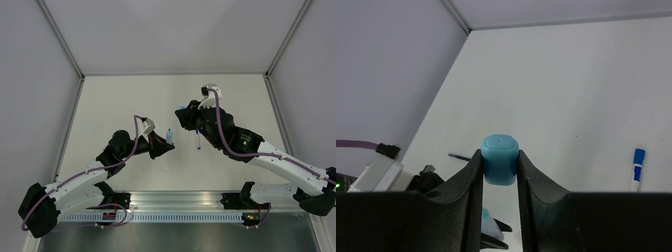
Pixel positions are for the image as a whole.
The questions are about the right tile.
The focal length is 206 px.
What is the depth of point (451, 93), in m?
0.75
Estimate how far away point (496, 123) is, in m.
0.60
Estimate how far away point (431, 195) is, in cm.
7.3
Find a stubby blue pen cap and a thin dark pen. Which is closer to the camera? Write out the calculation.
Stubby blue pen cap: pixel (499, 157), depth ≈ 12.5 cm
Thin dark pen: pixel (457, 156), depth ≈ 60.3 cm
Comparison: 12.5 < 60.3
Answer: stubby blue pen cap
